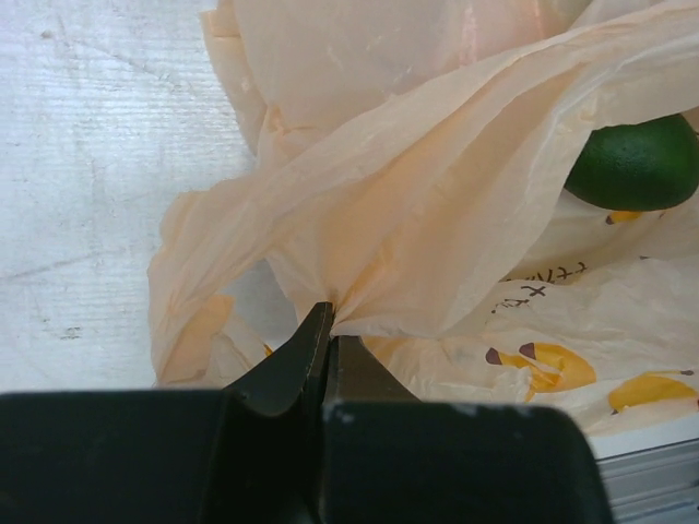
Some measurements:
**Question:** what's the real distance point x=475, y=326 to point x=485, y=226
Reply in plain English.
**Answer:** About 4.2 in apart.

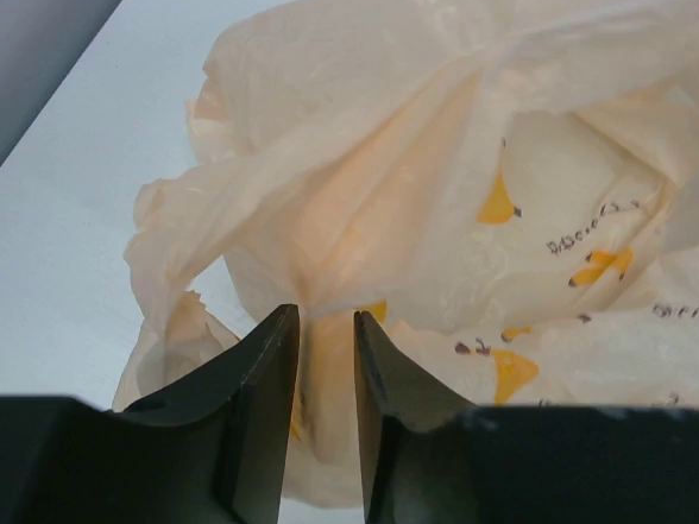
**Question:** what's the real distance point x=447, y=402 to point x=19, y=16
Reply in plain English.
**Answer:** About 13.3 in apart.

